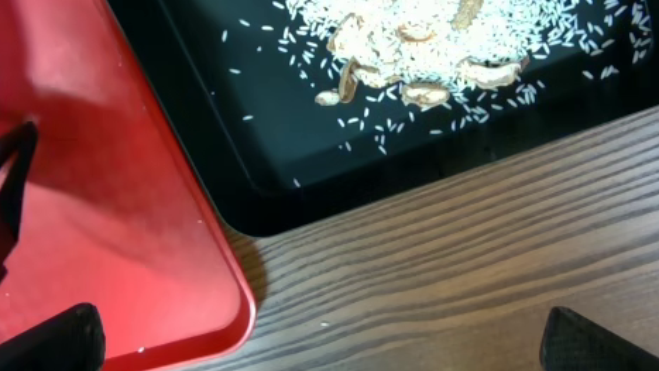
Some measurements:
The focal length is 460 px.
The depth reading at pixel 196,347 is 0.356 m.
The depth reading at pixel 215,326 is 0.354 m.
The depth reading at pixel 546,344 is 0.096 m.
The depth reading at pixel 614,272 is 0.305 m.
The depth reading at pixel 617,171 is 0.280 m.
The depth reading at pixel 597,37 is 0.247 m.
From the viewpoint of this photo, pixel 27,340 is 0.074 m away.
